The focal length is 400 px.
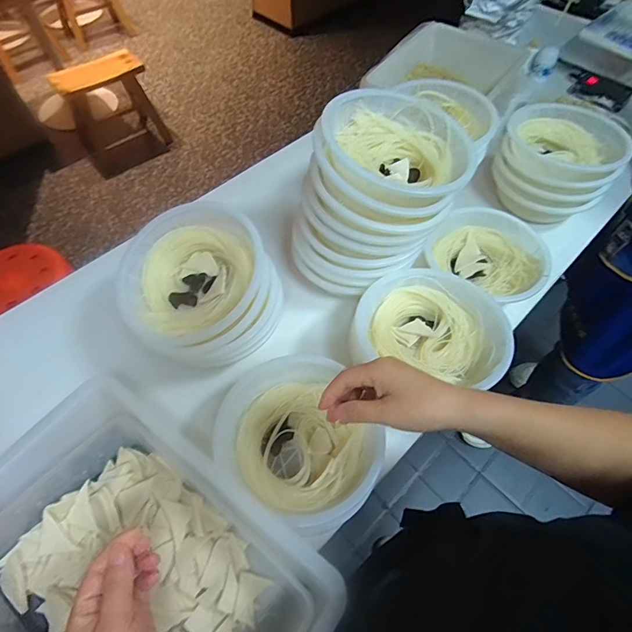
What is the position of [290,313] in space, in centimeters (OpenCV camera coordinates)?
(-4.1, -0.3, 64.9)

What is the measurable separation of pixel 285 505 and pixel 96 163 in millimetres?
2192

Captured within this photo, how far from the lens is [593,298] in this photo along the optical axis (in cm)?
88.8

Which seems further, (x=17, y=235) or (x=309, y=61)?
(x=309, y=61)

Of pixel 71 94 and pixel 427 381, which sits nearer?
pixel 427 381

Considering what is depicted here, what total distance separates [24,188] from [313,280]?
2.211 m

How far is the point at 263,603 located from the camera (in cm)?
42.5

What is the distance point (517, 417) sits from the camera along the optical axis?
0.339m

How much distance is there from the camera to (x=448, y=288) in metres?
0.547

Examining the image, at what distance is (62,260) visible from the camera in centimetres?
113.2

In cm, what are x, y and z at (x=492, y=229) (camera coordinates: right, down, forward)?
(28.8, -14.1, 66.2)

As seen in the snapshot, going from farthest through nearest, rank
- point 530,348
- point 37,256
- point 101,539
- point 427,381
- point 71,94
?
point 71,94
point 530,348
point 37,256
point 101,539
point 427,381

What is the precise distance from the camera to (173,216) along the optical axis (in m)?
0.529

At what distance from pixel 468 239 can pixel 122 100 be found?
2389mm

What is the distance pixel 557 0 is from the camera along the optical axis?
910 mm

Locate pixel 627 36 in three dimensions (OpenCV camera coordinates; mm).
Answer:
(636, -571, 826)

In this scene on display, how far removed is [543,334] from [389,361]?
4.680 feet

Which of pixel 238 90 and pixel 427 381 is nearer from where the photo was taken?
pixel 427 381

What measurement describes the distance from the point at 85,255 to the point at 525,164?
185.3 centimetres

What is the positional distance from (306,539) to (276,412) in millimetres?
149

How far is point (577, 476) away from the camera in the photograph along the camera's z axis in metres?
0.338

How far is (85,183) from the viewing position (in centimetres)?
203.7

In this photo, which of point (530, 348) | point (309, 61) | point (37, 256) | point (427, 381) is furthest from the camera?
point (309, 61)
